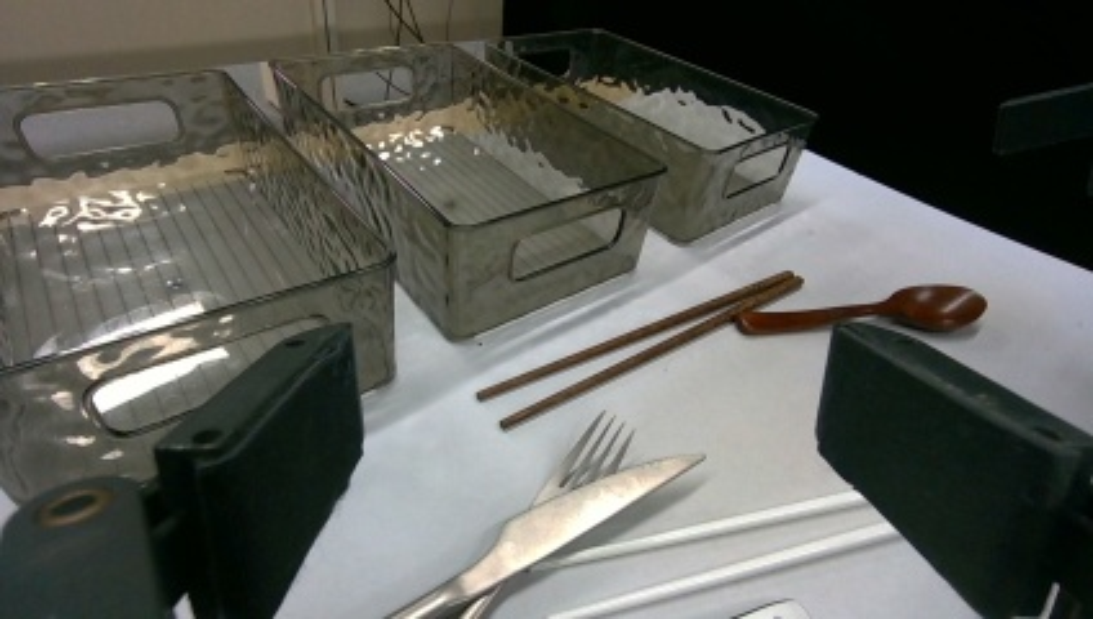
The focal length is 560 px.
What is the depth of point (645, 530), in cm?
24.0
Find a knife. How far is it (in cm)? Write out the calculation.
Location: (540, 530)
Edge pixels: (531, 509), (555, 549)
Size in the image = sqrt((555 - 531)^2 + (549 - 509)^2) = 47 px
True size ≈ 1.8 cm
Depth = focal length * true size / size in the image = 560 * 1.8 / 47 = 21.4 cm
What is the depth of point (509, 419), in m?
0.273
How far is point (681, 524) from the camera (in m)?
0.244
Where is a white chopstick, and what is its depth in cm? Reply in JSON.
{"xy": [875, 535], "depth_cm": 25.1}
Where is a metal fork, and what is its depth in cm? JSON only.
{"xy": [586, 465], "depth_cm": 25.9}
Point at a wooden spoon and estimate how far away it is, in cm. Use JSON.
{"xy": [931, 308], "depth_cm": 36.5}
